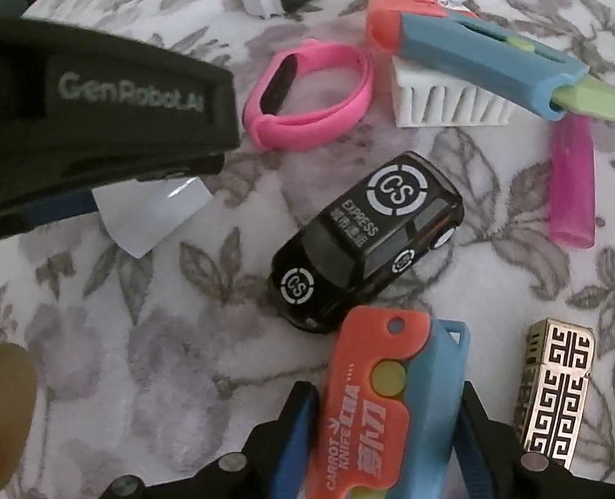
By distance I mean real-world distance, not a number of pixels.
Any idea how far the point at (80, 197) is from the point at (537, 69)? No need to be exact. Reply in plain English.
Straight-line distance, the point at (80, 197) to the point at (537, 69): 0.18 m.
Not the pixel distance, the real one: how far is the point at (214, 268) from the point at (281, 140)? No need to be exact. Reply in plain English.
The point at (214, 268) and the point at (281, 140) are 0.06 m apart.
Tell me how far into the scene the point at (214, 268) sits, measured from the camera. No need to be exact. Reply in plain English.
The z-distance from the camera to the point at (214, 268) is 0.15 m.
Please compare the point at (537, 69) and the point at (209, 324) and say which is nearer to the camera. Reply in plain English.
Between the point at (209, 324) and the point at (537, 69), the nearer to the camera turns out to be the point at (537, 69).
Find the distance between the point at (327, 80) and the camera. No need to be exact. Reply in plain English.
The range from the camera to the point at (327, 80) is 0.17 m.
For this image, determine the depth of the point at (80, 197). No need to be exact. Reply in plain English.
From where the picture was taken, the point at (80, 197) is about 0.14 m away.
